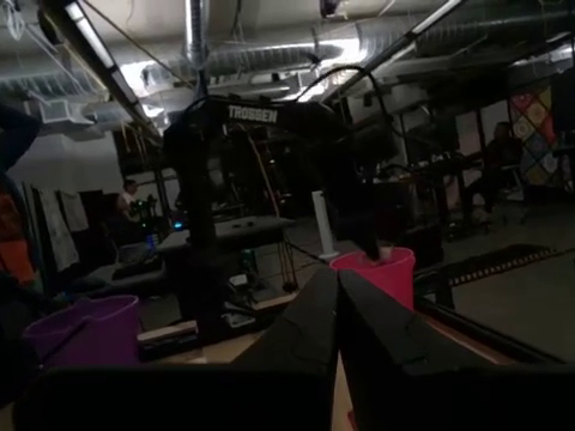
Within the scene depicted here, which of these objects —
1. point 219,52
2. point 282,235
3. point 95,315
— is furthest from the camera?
point 219,52

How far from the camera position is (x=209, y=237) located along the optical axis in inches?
29.14

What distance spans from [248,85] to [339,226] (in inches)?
211.50

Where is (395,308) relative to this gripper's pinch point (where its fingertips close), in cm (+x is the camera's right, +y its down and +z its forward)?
(0.7, -0.1, -3.1)

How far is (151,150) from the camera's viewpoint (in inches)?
204.07

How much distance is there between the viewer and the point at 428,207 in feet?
16.191

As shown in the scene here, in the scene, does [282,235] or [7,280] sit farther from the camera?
[282,235]

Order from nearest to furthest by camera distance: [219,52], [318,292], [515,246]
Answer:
[318,292], [515,246], [219,52]

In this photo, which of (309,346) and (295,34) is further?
(295,34)

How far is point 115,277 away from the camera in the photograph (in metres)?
1.302

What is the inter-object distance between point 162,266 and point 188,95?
432.8cm

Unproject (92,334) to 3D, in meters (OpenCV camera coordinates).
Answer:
(-0.276, 0.170, 0.562)

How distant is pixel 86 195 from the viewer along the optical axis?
509.2cm

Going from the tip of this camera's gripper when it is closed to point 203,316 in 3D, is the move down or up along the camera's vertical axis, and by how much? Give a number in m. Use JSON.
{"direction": "down", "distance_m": 0.175}

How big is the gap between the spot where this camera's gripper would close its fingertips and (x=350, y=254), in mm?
636

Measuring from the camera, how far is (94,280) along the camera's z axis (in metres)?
1.271

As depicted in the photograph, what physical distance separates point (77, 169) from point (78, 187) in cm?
23.0

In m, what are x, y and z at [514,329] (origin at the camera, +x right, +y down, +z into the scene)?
(1.348, 0.679, 2.255)

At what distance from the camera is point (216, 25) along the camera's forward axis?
4.468 m

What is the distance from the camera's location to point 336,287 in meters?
0.089

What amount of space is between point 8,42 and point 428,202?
16.027 ft

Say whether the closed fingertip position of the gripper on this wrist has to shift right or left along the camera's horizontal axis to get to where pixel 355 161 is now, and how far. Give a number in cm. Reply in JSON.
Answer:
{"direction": "right", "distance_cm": 9.3}

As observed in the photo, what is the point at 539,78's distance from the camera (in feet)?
17.098

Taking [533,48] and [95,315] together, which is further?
[533,48]

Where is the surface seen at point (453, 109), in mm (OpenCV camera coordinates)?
(2302, -1468, 5328)

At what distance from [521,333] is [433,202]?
2.901 metres

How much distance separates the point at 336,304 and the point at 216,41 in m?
5.120
